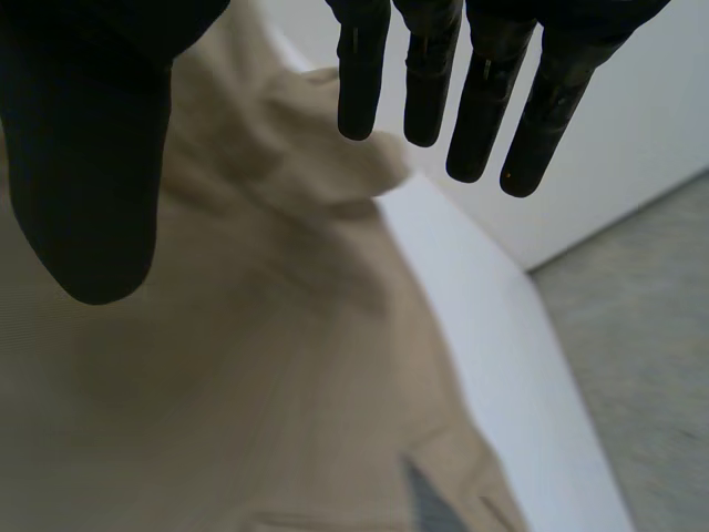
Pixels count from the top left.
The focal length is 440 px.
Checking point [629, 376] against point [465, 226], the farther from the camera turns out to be point [465, 226].
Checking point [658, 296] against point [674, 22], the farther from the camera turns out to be point [658, 296].
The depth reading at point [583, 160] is 669mm.
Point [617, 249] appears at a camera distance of 732mm.
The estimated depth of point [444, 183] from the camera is 705mm.
